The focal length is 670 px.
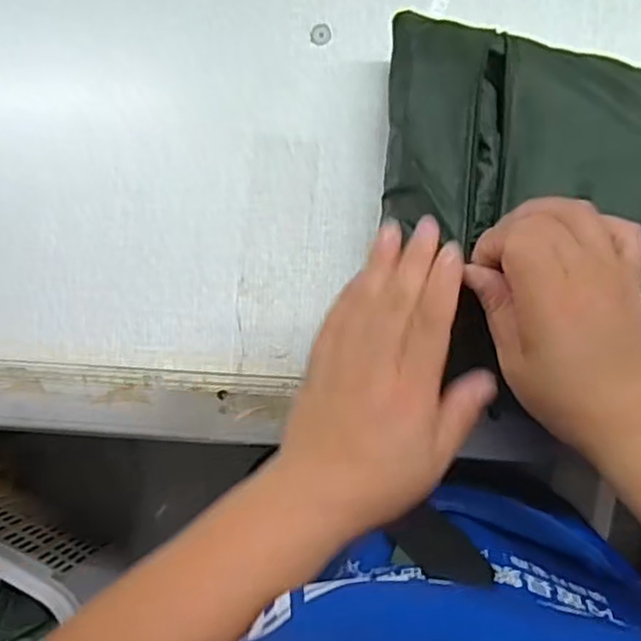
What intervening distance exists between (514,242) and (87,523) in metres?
1.213

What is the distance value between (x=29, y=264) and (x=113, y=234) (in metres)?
0.066

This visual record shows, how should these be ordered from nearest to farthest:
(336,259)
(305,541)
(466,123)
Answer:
(305,541) < (466,123) < (336,259)

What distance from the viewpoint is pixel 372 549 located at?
1.225 ft

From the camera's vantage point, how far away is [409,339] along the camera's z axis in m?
0.337

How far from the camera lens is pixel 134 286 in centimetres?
48.1

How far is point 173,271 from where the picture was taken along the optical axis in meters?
0.480

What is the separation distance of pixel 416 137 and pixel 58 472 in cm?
111.1

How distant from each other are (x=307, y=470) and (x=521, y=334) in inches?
4.77

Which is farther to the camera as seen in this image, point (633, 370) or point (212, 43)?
point (212, 43)

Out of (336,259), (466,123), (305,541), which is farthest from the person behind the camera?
(336,259)

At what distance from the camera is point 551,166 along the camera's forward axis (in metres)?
0.397

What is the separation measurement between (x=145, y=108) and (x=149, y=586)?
13.29 inches

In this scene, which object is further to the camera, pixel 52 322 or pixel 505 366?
pixel 52 322

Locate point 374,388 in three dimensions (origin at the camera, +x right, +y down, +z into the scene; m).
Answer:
(0.026, 0.034, 0.332)

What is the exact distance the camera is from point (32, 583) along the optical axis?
924 millimetres

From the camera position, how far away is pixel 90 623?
0.958 ft

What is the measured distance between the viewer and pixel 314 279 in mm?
474

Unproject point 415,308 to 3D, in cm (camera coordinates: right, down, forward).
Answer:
(4.7, -0.5, 34.1)

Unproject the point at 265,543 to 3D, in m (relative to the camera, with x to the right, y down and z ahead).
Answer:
(-0.026, 0.105, 0.311)

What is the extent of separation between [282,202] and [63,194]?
0.530 ft

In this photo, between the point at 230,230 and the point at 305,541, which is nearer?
the point at 305,541

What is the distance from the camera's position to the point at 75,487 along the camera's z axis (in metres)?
1.289
